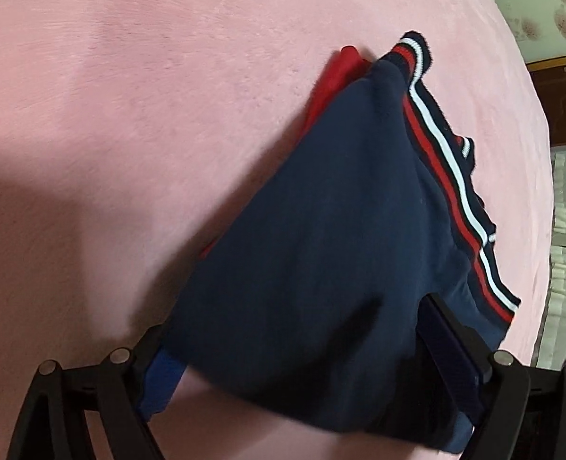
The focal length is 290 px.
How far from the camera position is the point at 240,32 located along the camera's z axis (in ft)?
0.33

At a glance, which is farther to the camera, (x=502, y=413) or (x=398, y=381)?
(x=398, y=381)

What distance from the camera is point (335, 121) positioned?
10.7 cm

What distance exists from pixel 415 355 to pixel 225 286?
9.5cm

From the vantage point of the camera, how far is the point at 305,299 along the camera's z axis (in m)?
0.10

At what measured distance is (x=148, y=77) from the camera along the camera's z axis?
0.271ft

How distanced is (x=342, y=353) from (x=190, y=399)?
0.206 feet

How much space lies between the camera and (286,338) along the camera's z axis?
9.9cm

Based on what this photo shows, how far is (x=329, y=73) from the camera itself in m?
0.12

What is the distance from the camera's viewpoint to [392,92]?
0.11 meters

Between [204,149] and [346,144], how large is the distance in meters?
0.05

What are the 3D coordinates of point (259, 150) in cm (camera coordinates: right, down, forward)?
(-0.9, -3.0, 10.9)

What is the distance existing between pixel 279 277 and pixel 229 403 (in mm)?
57

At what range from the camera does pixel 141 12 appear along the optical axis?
0.255ft

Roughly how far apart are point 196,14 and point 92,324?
0.392ft

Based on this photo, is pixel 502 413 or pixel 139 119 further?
pixel 139 119

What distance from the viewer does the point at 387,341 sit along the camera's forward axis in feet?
0.37

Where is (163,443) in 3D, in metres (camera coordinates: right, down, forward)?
(-0.050, 0.085, 0.085)

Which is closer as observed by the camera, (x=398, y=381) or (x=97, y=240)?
(x=97, y=240)

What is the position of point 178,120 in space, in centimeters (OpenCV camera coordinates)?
(-3.7, -3.7, 9.0)

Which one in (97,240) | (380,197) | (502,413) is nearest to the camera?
(502,413)

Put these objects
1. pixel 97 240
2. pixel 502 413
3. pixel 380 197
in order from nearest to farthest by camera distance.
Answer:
pixel 502 413
pixel 97 240
pixel 380 197

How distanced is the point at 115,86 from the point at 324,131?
3.12 inches
